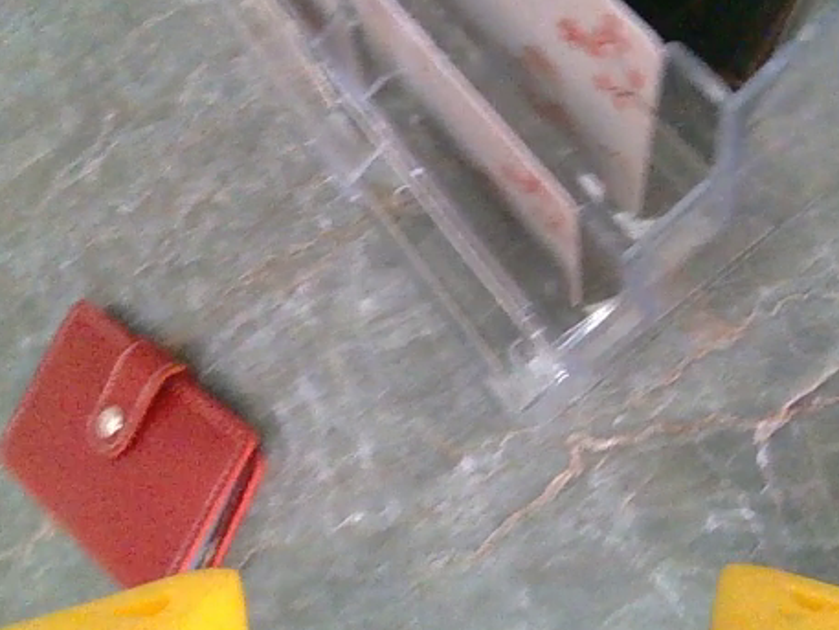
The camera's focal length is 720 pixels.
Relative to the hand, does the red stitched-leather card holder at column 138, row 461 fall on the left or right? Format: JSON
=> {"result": "left"}
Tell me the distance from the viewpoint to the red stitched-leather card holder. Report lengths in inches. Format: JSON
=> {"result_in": 9.8}
